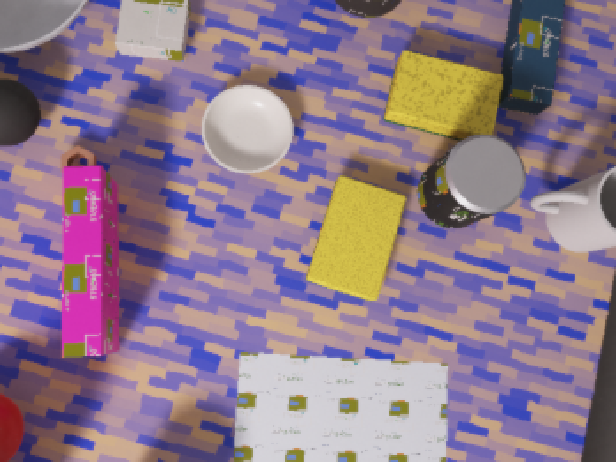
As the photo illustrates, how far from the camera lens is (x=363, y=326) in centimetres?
71.5

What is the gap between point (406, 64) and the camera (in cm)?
72.2

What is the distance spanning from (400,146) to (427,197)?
75 millimetres

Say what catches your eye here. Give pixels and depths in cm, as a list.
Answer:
- box [89,262]: 60.8 cm

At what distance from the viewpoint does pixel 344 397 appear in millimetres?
704

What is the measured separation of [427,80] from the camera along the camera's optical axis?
72.2cm

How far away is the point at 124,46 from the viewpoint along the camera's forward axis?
0.70m

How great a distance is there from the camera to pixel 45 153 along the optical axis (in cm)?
70.5

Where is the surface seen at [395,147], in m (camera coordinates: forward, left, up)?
(0.743, -0.093, 0.089)

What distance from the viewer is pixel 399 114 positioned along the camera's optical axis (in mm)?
715

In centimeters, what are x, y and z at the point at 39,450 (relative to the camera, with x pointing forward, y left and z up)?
(66.8, 25.8, -21.1)

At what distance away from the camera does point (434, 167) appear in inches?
26.83
